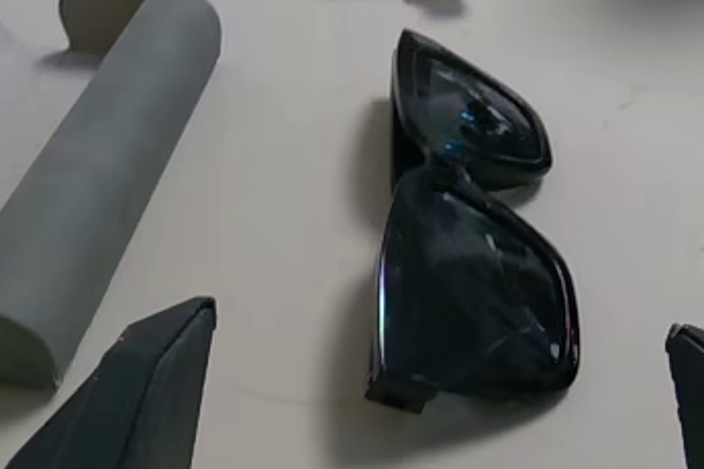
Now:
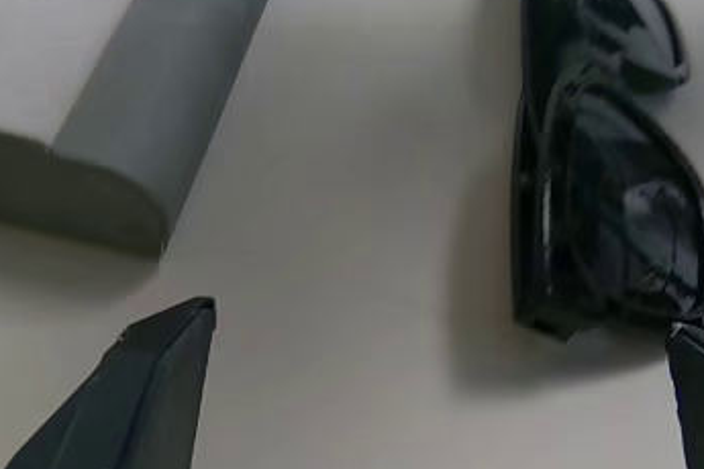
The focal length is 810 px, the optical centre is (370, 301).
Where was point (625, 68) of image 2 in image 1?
[484, 169]
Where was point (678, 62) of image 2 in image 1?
[538, 154]
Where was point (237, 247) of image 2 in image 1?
hidden
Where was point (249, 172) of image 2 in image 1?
[143, 306]
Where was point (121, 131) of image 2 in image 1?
[5, 281]
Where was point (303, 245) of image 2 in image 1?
hidden
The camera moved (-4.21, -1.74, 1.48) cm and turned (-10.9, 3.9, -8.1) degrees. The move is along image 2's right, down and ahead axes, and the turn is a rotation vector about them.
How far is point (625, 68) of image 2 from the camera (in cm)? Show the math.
Match in image 1: (484, 169)
Lens distortion: small
With the camera's turn undone = (484, 169) rotated by (10.9, -3.9, 8.1) degrees = (462, 21)
Shift in x = 462 - 625 = -163 px
Pixels from centre = 462 - 370 = 92 px
Depth = (focal length * move right - pixels from centre * move ahead) / shift = (810 * (-4.21) - 92 * 1.48) / (-163) = (-3410.1 - 136.16) / (-163) = -3546.26 / (-163) = 21.8 cm
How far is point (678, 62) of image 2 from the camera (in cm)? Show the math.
Match in image 1: (538, 154)
Lens distortion: small
With the camera's turn undone = (538, 154) rotated by (10.9, -3.9, 8.1) degrees = (519, 14)
Shift in x = 519 - 678 = -159 px
Pixels from centre = 519 - 370 = 149 px
Depth = (focal length * move right - pixels from centre * move ahead) / shift = (810 * (-4.21) - 149 * 1.48) / (-159) = (-3410.1 - 220.52) / (-159) = -3630.62 / (-159) = 22.8 cm
